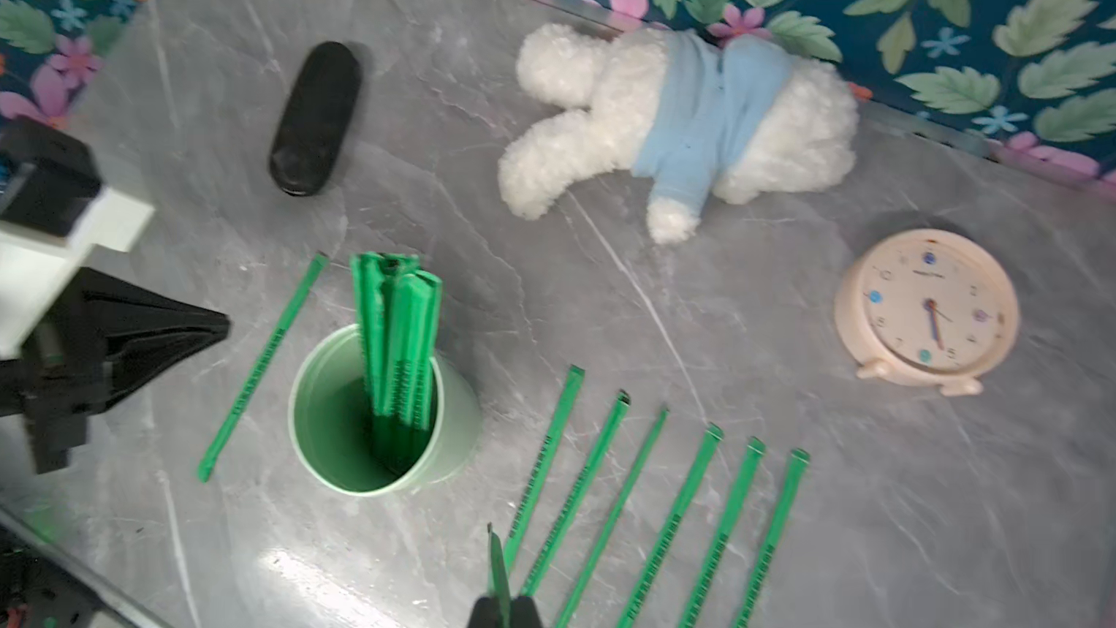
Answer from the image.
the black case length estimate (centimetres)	16.8
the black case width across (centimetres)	7.1
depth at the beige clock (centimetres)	41.3
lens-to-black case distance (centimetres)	51.1
